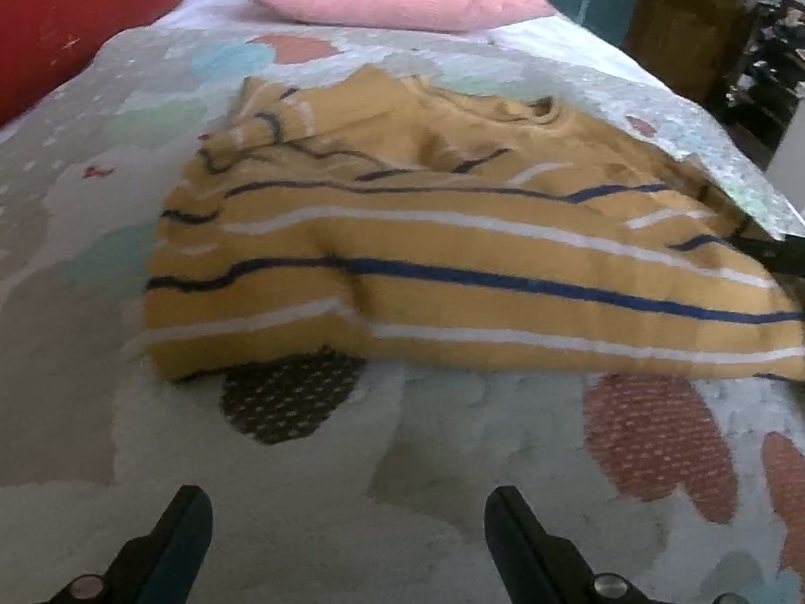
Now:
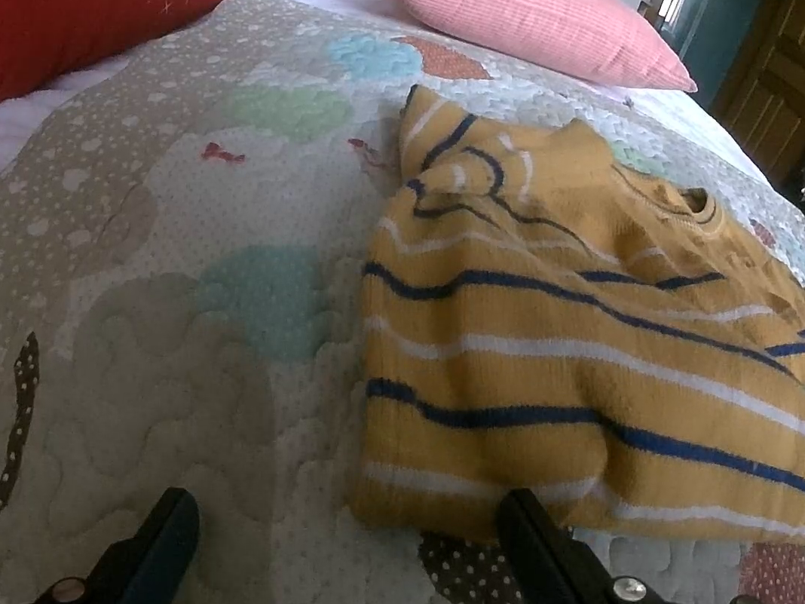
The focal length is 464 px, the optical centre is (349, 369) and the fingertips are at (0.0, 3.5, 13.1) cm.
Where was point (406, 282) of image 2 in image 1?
[199, 215]
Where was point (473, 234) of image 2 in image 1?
[243, 169]
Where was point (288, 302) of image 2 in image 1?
[137, 259]
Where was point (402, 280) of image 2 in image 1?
[195, 214]
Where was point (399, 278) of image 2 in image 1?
[192, 214]
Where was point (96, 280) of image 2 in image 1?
[12, 278]
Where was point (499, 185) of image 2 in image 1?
[280, 133]
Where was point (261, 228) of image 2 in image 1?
[123, 215]
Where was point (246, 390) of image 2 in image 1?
[103, 321]
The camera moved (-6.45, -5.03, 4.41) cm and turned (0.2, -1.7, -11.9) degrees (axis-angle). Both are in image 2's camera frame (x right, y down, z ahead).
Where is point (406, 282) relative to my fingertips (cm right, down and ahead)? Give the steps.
In image 1: (199, 215)
Lens distortion: too large to triangulate
Depth by eye ≈ 14.0 cm
Right of the camera = (x - centre x) × depth / focal length = (406 - 349) × 14.0 / 464 = 1.7 cm
Down from the camera = (y - centre y) × depth / focal length = (282 - 369) × 14.0 / 464 = -2.6 cm
From the fingertips = (right, down, depth) - fingertips = (1.7, -2.6, 14.0) - (0.0, 3.5, 13.1) = (1.7, -6.1, 0.9) cm
Between the fingers? no
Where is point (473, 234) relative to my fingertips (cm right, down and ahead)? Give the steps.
In image 1: (243, 169)
Lens distortion: too large to triangulate
Depth by eye ≈ 14.7 cm
Right of the camera ≈ 4.2 cm
Down from the camera ≈ -4.5 cm
From the fingertips = (right, down, depth) - fingertips = (4.2, -4.5, 14.7) - (0.0, 3.5, 13.1) = (4.2, -8.0, 1.6) cm
Between the fingers? no
